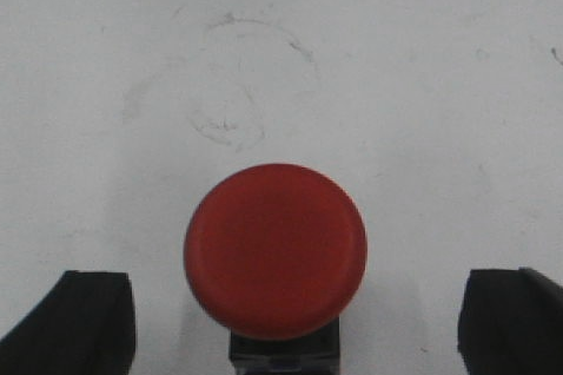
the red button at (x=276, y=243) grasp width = 3.8 centimetres
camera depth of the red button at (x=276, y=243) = 12.2 centimetres
